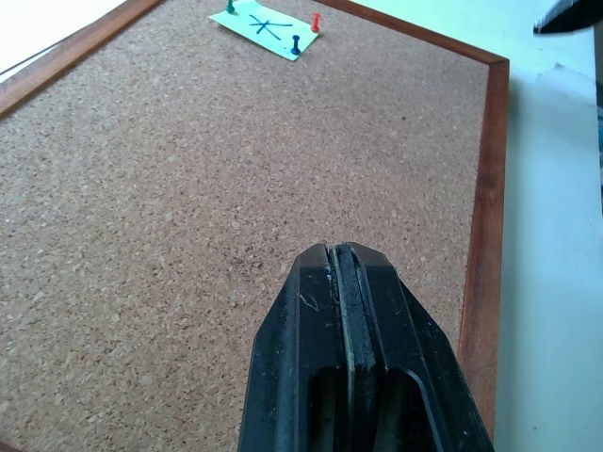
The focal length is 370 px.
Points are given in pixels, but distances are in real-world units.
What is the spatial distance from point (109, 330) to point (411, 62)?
0.286 metres

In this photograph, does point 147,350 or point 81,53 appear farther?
point 81,53

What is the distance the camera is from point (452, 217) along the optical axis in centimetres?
21.5

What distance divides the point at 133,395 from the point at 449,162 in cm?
21.7

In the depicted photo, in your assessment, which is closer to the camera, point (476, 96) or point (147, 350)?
point (147, 350)

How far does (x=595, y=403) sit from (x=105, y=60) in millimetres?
332

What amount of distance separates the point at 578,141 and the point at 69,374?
0.363 m

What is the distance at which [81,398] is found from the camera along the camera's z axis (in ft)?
0.436

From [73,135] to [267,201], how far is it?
112 mm

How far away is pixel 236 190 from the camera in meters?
0.198

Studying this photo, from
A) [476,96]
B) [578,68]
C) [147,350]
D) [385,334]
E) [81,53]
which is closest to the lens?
[385,334]

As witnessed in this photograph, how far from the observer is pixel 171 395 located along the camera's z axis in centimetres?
13.9

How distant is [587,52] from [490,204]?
0.948 feet

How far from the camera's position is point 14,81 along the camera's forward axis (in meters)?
0.210

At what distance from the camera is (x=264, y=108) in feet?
0.782

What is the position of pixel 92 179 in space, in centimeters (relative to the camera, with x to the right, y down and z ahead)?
(-10.5, -2.4, 18.6)

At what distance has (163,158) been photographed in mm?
201

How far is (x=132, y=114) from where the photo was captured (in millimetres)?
215

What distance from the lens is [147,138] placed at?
8.16 inches

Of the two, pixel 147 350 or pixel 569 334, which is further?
pixel 569 334

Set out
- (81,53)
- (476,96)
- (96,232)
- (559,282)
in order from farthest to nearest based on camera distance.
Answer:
(476,96), (81,53), (559,282), (96,232)

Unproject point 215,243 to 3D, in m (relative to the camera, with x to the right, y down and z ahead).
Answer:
(-0.041, 0.008, 0.178)

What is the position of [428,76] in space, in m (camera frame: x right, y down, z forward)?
(0.100, -0.120, 0.292)
